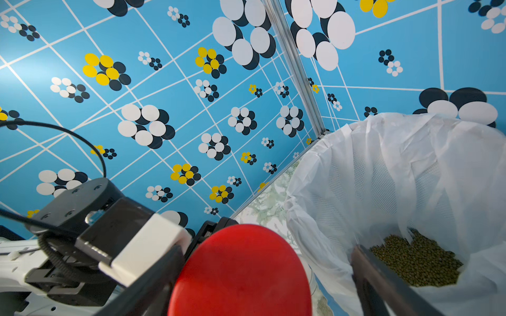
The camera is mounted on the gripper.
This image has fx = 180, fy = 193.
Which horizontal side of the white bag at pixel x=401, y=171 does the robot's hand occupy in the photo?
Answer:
left
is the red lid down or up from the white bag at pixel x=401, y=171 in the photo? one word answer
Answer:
down
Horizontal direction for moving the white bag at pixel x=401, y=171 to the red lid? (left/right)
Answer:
left
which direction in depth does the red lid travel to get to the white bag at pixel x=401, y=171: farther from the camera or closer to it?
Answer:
farther
